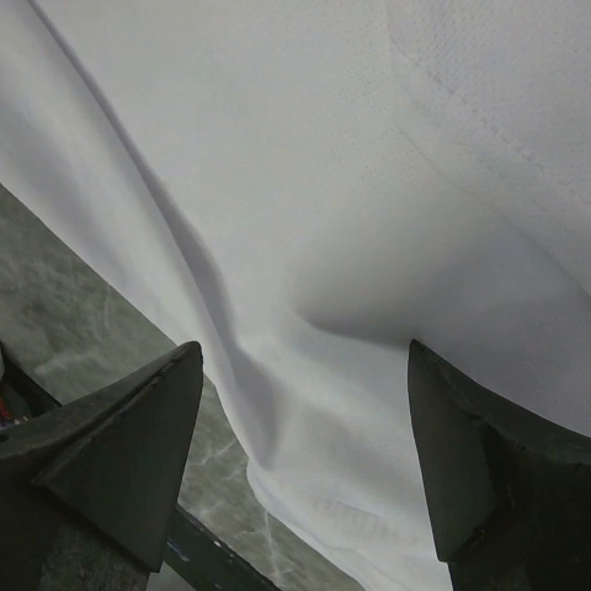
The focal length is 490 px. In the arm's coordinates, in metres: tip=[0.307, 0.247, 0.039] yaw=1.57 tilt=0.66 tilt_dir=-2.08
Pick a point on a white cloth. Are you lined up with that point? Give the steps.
White cloth: at (314, 184)
Going straight down, the gripper lands at: (340, 319)
Gap right in the image ≈ -0.009 m
Gap up in the image ≈ 0.046 m
Image right, in the arm's axes = (cos(yaw), sin(yaw)) = (cos(1.57), sin(1.57)) = (0.001, 1.000)
Image up, in the arm's axes = (-sin(yaw), cos(yaw)) = (-1.000, 0.001)
Move = gap right × image right + gap up × image up = -0.009 × (0.001, 1.000) + 0.046 × (-1.000, 0.001) = (-0.046, -0.009) m
Target = tip + move = (0.307, 0.247) + (-0.046, -0.009) = (0.261, 0.238) m
Length of the move = √((-0.046)² + (-0.009)²) = 0.047 m
Lined up (within 0.02 m)? 0.047 ≥ 0.02, so no
